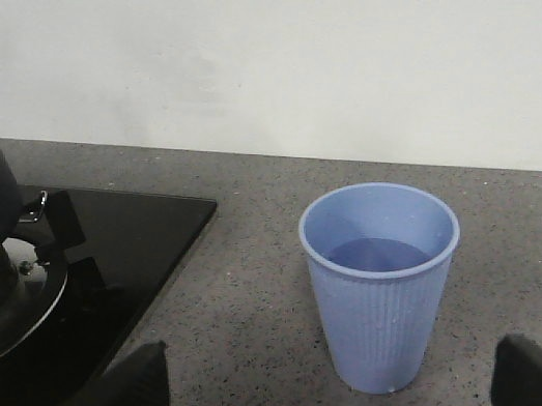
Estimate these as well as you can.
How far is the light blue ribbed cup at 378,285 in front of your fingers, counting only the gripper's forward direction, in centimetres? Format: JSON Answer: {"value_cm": 11.3}
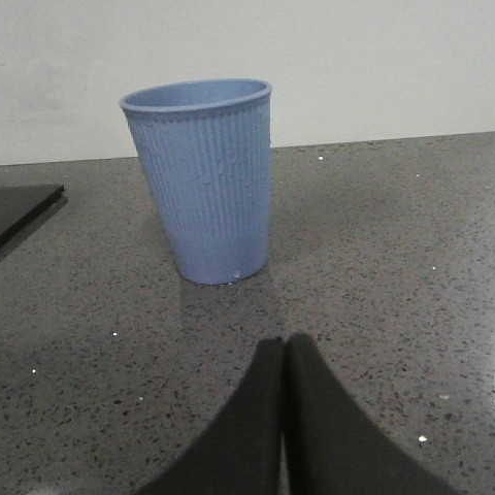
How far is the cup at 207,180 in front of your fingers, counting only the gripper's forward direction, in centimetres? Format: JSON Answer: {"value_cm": 15.7}
